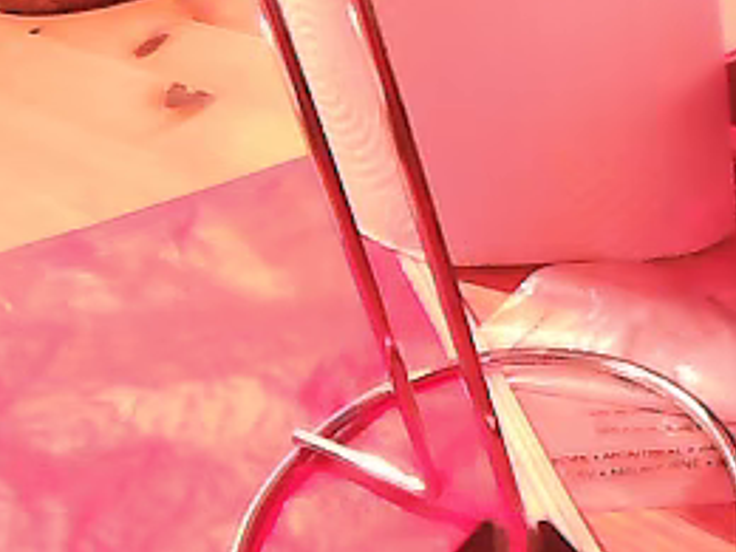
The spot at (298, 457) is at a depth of 37.2 cm.
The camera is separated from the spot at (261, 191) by 50.6 cm.
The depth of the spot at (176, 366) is 42.4 cm.
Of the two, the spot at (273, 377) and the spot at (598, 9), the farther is the spot at (273, 377).
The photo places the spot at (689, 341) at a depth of 36.7 cm.
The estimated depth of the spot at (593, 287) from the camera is 39.9 cm.
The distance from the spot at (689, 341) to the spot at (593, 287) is 4.3 cm.
